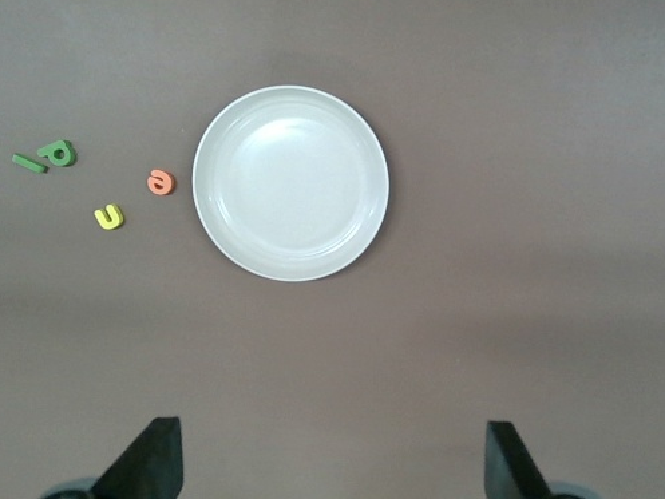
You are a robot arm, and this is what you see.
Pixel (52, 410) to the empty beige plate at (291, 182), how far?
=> About 15.6in, straight-line.
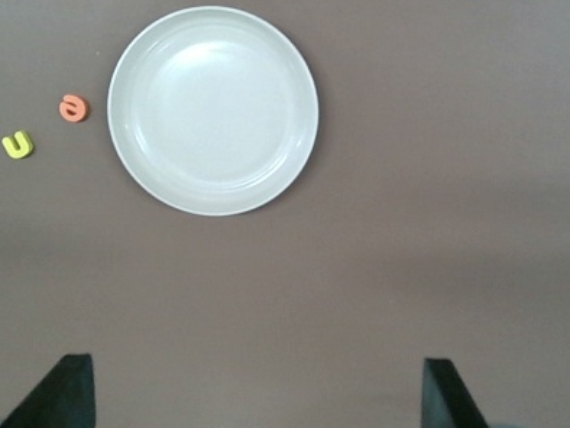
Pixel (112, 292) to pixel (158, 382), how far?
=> About 4.5in, straight-line.
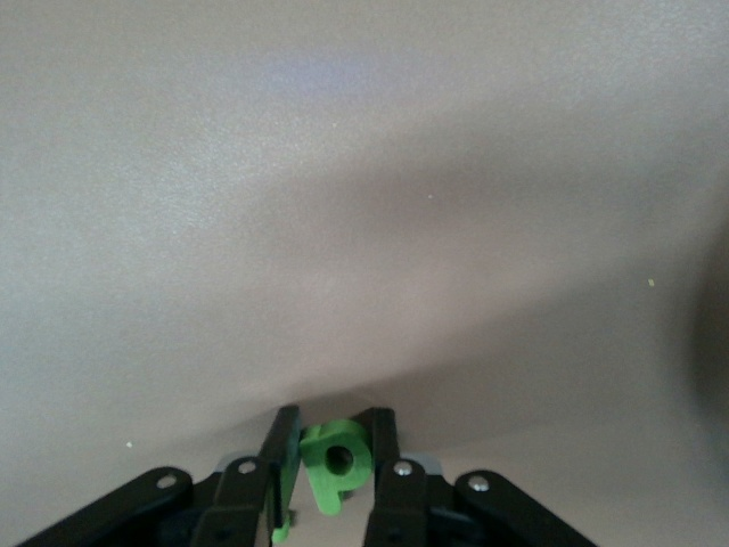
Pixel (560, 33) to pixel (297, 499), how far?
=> About 7.1in, straight-line.
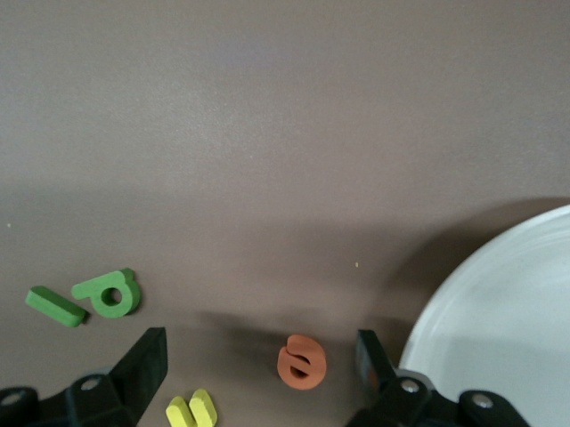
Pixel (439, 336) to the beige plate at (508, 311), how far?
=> About 1.4in, straight-line.
